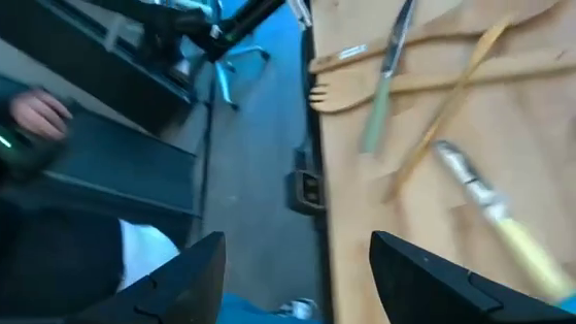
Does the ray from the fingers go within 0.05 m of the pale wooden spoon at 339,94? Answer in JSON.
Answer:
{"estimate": false}
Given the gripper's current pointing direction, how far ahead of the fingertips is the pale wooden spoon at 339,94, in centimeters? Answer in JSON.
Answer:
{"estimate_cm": 38.7}
